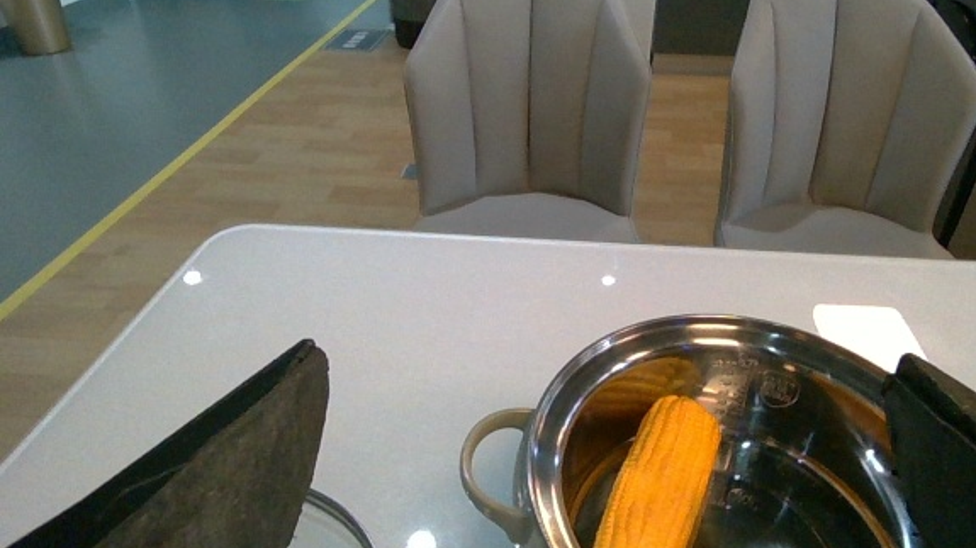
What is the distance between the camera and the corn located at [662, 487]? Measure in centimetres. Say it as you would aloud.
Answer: thirty-nine centimetres
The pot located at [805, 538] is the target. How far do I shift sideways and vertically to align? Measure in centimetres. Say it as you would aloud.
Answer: right by fifteen centimetres, down by thirty centimetres
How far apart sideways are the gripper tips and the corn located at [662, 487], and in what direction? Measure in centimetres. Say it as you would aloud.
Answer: right by six centimetres
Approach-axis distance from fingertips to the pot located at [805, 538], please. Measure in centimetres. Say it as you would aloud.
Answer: eighteen centimetres
